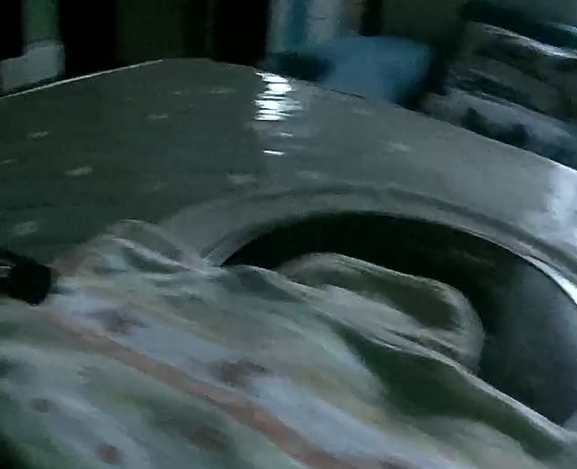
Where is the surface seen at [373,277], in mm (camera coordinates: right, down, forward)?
(45, 23, 329)

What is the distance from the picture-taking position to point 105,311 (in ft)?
0.922

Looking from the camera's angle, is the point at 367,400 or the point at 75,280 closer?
the point at 367,400

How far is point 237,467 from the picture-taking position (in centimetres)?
19.9

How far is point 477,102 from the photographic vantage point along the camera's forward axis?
168.7cm

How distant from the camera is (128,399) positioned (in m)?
0.225

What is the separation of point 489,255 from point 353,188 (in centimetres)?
12.1

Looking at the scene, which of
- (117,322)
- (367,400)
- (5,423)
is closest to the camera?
(5,423)

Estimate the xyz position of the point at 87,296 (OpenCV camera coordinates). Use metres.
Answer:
(-0.098, 0.027, 0.290)

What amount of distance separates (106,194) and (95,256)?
12.8 centimetres

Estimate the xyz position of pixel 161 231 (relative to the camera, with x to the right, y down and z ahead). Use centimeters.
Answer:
(-8.1, -0.3, 39.3)

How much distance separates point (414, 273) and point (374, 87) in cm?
139.1

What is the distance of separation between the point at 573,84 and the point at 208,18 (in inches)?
67.92

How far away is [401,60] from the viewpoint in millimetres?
1748

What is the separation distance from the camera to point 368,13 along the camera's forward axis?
228.4 cm

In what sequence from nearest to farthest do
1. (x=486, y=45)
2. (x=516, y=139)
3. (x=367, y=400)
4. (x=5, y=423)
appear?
(x=5, y=423)
(x=367, y=400)
(x=516, y=139)
(x=486, y=45)

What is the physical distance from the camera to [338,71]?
1.539 m

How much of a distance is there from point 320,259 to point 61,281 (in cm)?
13.8

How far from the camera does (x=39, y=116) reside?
2.039 ft

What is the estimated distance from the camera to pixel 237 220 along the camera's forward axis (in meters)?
0.414

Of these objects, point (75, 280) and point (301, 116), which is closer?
point (75, 280)

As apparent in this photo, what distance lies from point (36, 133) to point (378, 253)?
373 millimetres

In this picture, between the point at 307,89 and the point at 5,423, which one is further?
the point at 307,89
